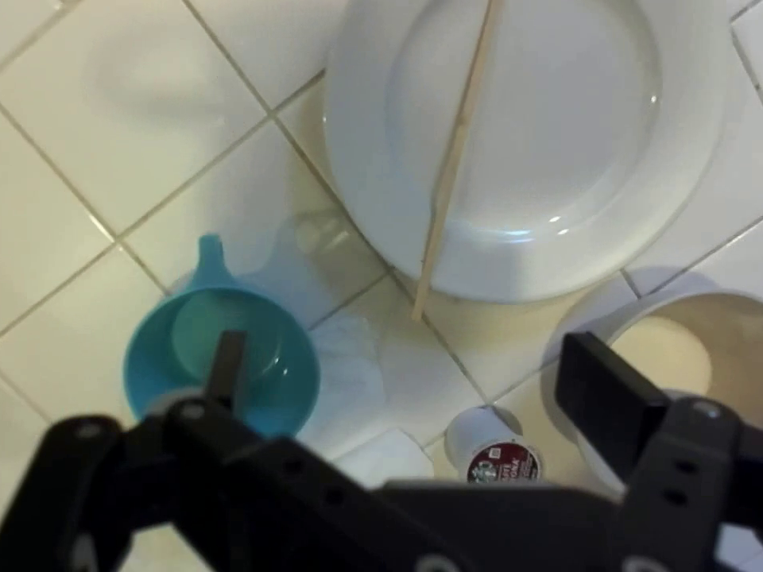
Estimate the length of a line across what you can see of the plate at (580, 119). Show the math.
Physical size ≈ 20.9 cm
Opposite edges: (327, 152), (712, 152)
Size in the image = 712 − 327 = 385 px
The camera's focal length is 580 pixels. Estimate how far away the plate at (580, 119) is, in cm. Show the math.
Distance = focal length × physical size / size in the image = 580 × 20.9 / 385 = 31.5 cm
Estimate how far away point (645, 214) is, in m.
0.32
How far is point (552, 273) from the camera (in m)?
0.33
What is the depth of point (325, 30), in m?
0.30
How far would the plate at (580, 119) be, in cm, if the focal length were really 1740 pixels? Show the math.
Distance = focal length × physical size / size in the image = 1740 × 20.9 / 385 = 94.5 cm
